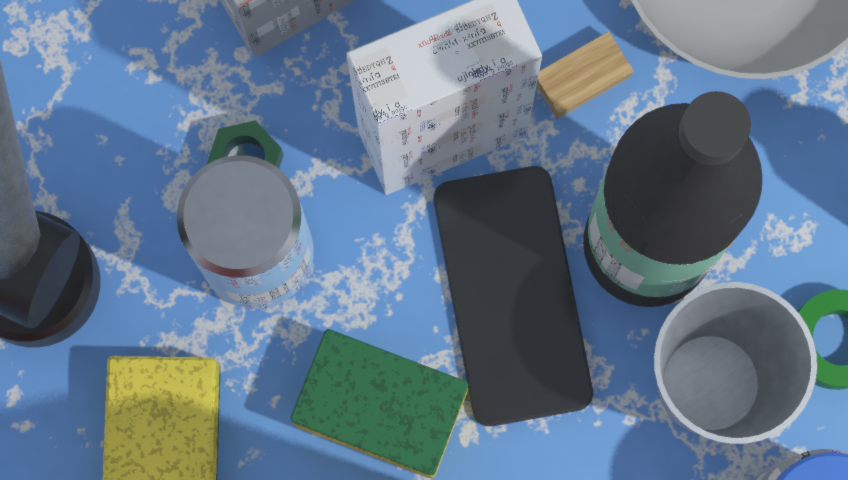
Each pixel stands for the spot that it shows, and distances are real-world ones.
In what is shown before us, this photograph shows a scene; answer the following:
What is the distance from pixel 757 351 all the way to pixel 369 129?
0.847 ft

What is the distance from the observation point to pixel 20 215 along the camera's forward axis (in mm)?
1036

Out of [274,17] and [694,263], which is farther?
[274,17]

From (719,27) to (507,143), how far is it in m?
0.144

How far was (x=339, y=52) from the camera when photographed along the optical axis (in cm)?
124.1

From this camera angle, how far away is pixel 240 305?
3.950 ft

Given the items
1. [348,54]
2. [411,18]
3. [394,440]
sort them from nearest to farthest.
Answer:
[348,54] < [394,440] < [411,18]

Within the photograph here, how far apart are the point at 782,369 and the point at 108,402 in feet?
1.236

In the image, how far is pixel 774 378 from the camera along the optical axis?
1168 mm

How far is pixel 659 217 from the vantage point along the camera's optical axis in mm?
1012

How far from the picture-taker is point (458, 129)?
3.728 feet

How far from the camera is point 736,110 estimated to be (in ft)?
3.034

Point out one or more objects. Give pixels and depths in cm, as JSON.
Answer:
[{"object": "sponge", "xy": [379, 403], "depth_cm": 117.0}, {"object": "cup", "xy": [734, 363], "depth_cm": 120.3}]

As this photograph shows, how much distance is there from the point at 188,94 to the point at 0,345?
183mm

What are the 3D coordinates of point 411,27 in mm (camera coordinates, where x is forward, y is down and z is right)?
(1056, -107, -6)

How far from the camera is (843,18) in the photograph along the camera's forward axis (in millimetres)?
1218

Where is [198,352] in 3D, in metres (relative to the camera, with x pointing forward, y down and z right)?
(1.210, 0.065, -0.131)

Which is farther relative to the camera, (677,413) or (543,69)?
(543,69)
